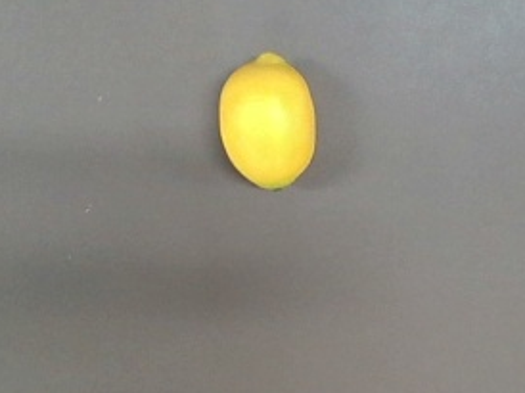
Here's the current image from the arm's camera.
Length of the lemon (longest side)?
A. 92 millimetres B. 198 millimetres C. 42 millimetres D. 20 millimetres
A. 92 millimetres
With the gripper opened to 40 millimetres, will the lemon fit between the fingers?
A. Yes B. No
B. No
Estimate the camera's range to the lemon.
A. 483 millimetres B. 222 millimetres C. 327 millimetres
A. 483 millimetres
